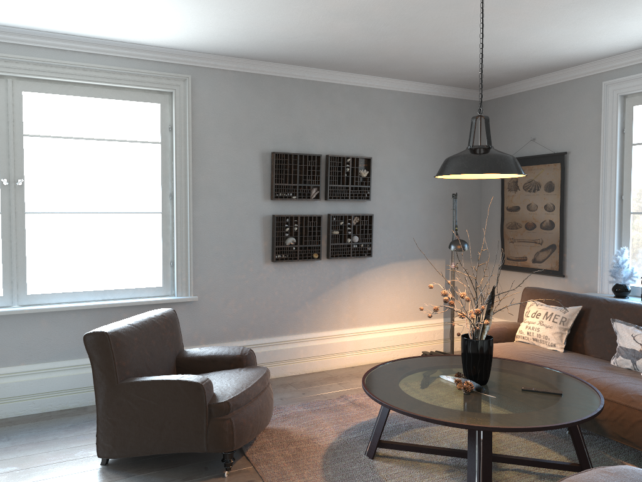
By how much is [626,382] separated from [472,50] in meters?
2.64

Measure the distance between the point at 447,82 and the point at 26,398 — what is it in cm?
456

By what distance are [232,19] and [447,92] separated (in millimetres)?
2756

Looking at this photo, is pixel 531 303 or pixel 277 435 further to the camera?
pixel 531 303

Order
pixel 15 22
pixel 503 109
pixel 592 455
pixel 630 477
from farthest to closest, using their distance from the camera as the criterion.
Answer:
pixel 503 109, pixel 15 22, pixel 592 455, pixel 630 477

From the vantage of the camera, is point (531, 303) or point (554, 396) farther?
point (531, 303)

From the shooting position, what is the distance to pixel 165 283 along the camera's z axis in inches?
178

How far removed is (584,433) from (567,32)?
2758 mm

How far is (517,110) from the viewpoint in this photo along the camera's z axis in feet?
18.2

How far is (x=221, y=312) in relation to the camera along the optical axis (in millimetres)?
4703

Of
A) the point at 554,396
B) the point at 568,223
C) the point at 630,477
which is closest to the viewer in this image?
the point at 630,477

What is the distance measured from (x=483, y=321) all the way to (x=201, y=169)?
2.61m

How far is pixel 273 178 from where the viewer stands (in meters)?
4.80

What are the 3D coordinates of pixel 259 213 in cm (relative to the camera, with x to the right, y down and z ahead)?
(-54, -21, 483)

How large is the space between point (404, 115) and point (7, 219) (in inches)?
142

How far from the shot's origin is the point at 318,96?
16.6 feet

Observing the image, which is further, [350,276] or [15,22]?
[350,276]

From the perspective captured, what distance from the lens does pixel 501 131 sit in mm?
5731

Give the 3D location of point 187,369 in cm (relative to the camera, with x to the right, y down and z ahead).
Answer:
(-90, 89, 372)

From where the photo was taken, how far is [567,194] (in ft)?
16.6

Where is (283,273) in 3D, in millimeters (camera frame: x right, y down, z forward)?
(-338, 325, 4955)

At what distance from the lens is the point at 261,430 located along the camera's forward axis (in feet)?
10.9

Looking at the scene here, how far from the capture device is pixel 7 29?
3846 millimetres
